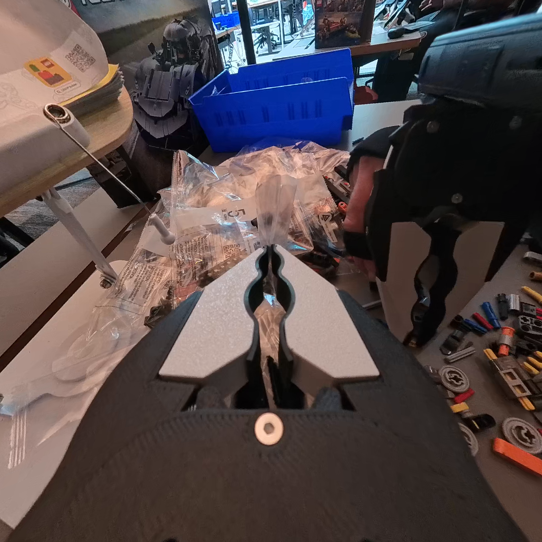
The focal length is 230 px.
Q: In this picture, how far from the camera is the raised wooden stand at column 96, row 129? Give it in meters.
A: 0.160 meters, roughly.
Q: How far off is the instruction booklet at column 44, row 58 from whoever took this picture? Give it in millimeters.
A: Somewhere near 139 millimeters.
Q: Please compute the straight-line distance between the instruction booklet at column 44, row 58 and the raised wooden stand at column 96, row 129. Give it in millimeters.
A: Somewhere around 40 millimeters.
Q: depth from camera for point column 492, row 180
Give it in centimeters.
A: 12.5 centimeters.
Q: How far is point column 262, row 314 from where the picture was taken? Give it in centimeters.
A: About 21.4 centimeters.
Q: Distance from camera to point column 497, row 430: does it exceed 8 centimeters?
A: Yes
